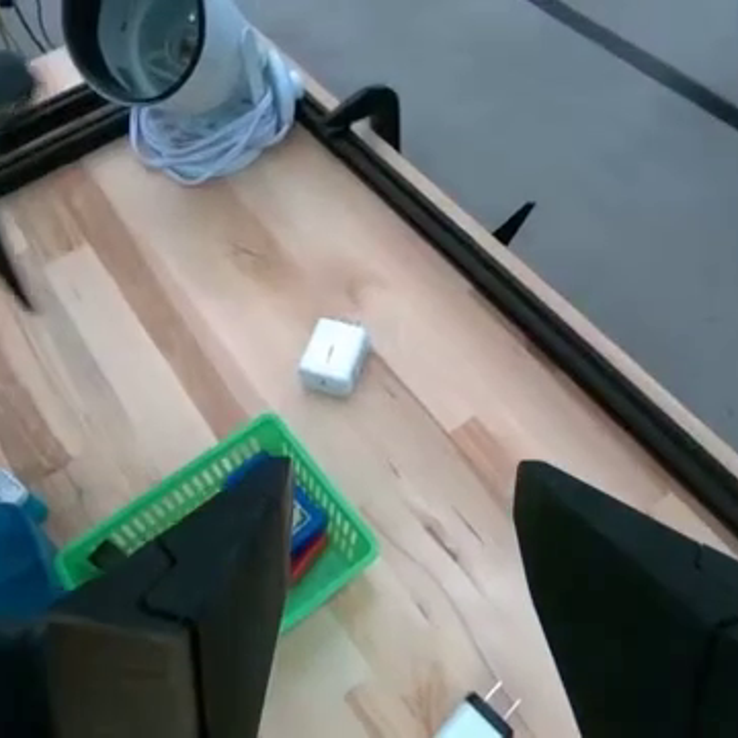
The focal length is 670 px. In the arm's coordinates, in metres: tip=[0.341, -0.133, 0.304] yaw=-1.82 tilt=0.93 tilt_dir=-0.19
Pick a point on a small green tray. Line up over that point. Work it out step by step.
Small green tray: pixel (144, 519)
Where the gripper would land: (405, 711)
Offset right in the image ≈ -0.151 m
Offset up in the image ≈ 0.099 m
Image right, in the arm's axes = (cos(yaw), sin(yaw)) = (cos(-1.82), sin(-1.82)) = (-0.247, -0.969)
Image up, in the arm's axes = (-sin(yaw), cos(yaw)) = (0.969, -0.247)
Move = offset right * image right + offset up * image up = -0.151 * (-0.247, -0.969) + 0.099 * (0.969, -0.247) = (0.133, 0.122) m
New position = tip + move = (0.341, -0.133) + (0.133, 0.122) = (0.474, -0.011) m
Distance to move = sqrt(0.133^2 + 0.122^2) = 0.180 m
Lined up before the move (within 0.02 m)? 0.180 >= 0.02, so no
